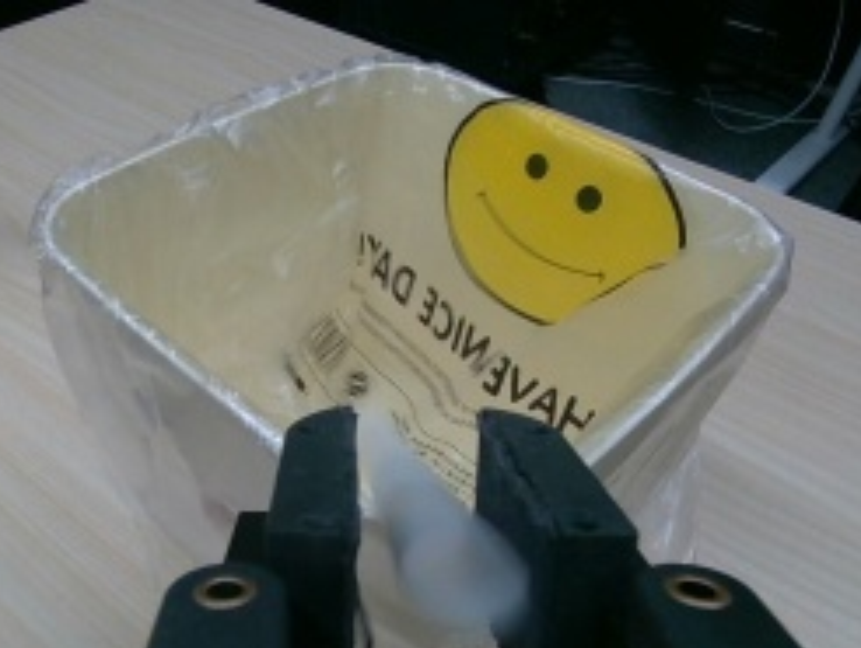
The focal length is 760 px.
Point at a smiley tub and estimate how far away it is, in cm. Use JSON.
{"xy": [390, 243], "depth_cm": 30.3}
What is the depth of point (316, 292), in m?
0.30
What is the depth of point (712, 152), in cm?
172.2
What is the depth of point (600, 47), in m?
2.04
